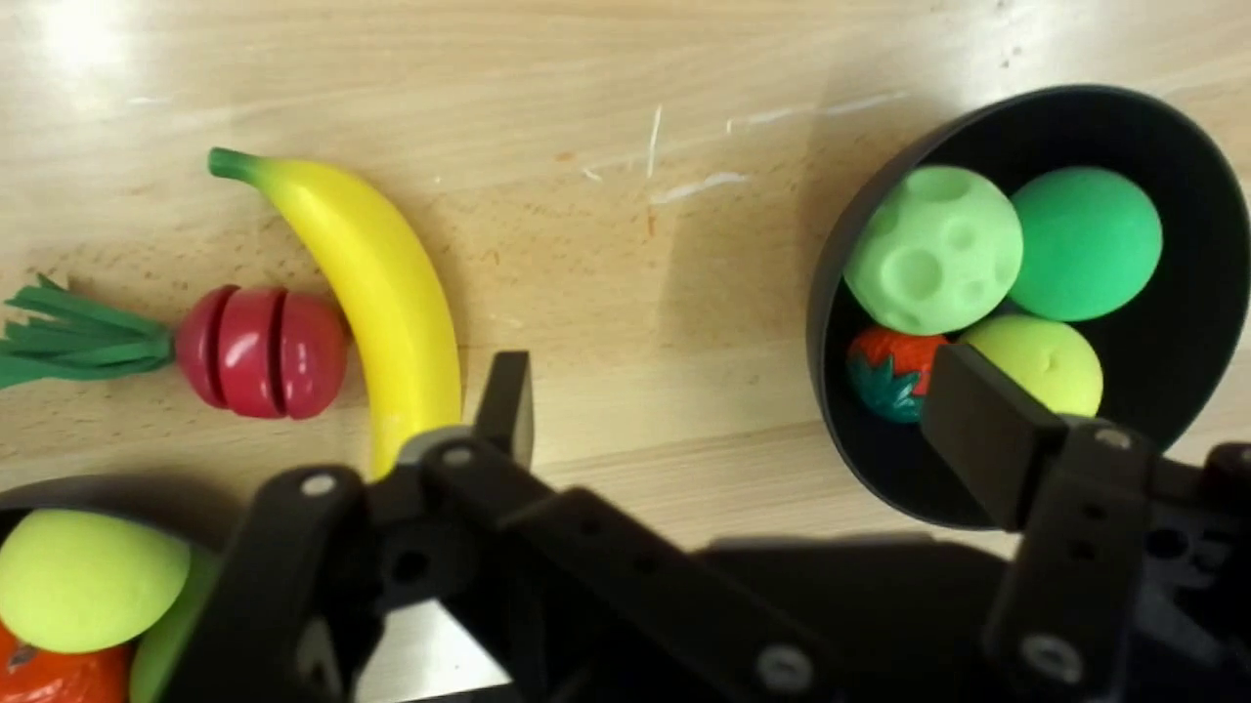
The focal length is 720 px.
1. Tearing strips off a print of this image starting at its top, which of the strawberry at <892, 371> or the green ball at <1085, 245> is torn away first?
The green ball
2. Is the cratered pale-green ball at <933, 250> the wrong answer to 'which is more to the right in this image, the cratered pale-green ball at <933, 250> or the yellow banana at <391, 294>?'
No
3. To push the cratered pale-green ball at <933, 250> off the farther of the photo's left and right edges, which side of it do I poke, right or left?
Right
4. If the yellow banana at <391, 294> and the green ball at <1085, 245> traded places, would the yellow banana at <391, 294> then be on the left or right of the green ball at <1085, 245> in the photo?
Right
5. To hold on to the strawberry at <892, 371> for as long as possible while panning, which way should the camera go, left or right?
Right
